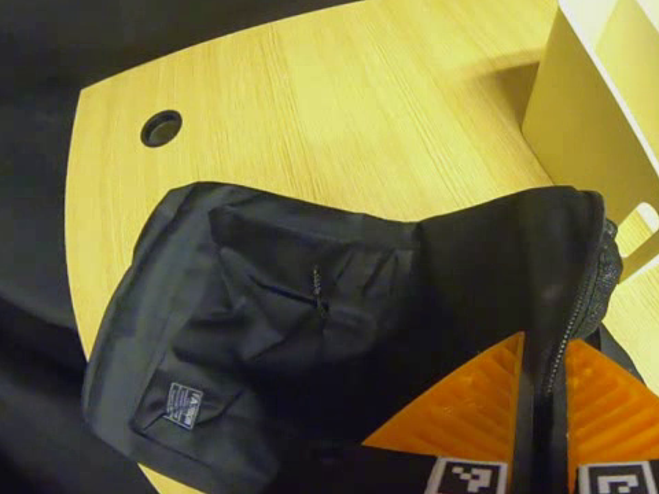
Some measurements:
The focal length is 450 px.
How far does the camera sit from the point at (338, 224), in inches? 14.5 inches
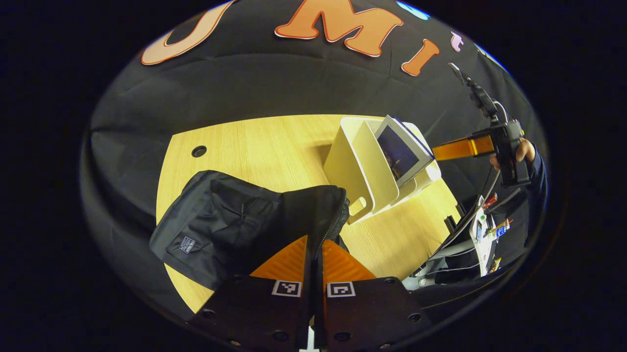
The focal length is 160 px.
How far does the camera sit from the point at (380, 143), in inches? 15.4 inches
